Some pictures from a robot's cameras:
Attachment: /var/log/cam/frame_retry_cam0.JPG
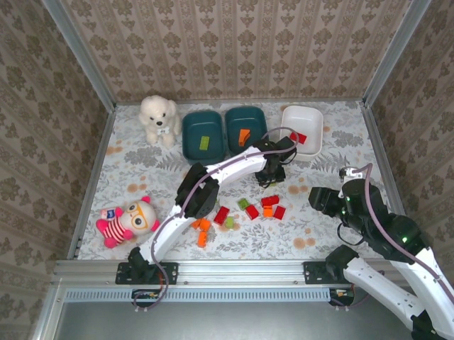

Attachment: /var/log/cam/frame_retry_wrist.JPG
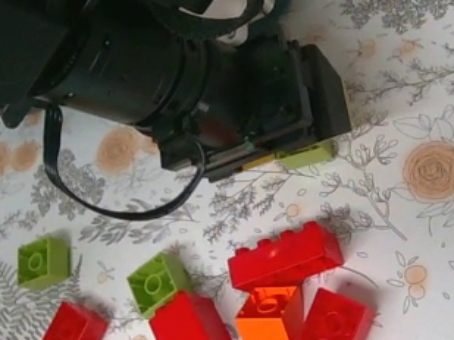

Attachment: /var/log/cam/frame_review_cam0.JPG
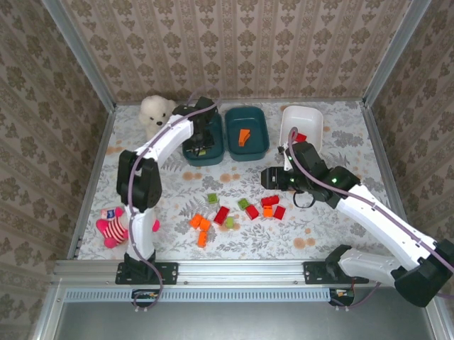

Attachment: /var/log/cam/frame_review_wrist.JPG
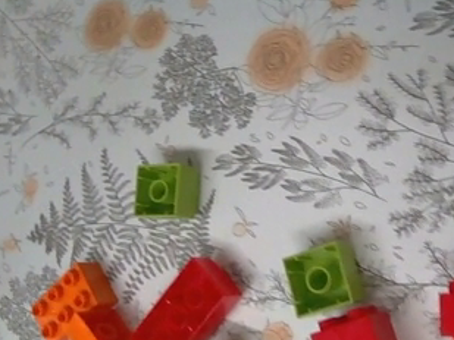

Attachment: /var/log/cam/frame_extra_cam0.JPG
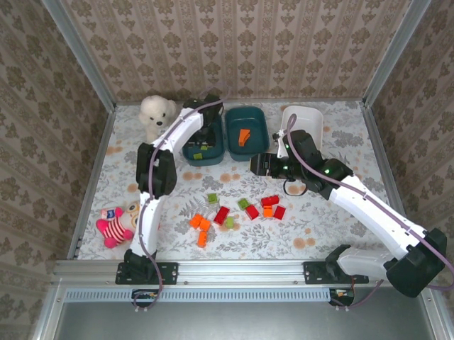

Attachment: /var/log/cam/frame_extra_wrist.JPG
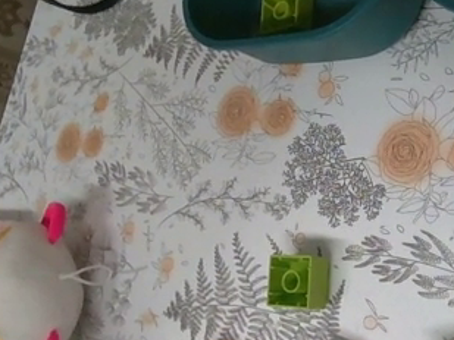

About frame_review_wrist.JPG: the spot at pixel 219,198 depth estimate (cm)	35.2
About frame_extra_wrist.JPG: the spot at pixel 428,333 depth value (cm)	30.4
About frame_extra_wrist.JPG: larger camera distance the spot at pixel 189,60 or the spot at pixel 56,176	spot at pixel 56,176
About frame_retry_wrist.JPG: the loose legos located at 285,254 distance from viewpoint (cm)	33.9
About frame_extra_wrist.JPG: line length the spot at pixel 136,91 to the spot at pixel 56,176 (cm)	12.7
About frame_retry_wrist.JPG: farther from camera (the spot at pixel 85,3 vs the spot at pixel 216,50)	spot at pixel 216,50
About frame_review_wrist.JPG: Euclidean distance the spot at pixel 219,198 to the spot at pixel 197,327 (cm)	7.7
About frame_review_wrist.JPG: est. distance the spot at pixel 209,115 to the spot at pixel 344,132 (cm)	9.2
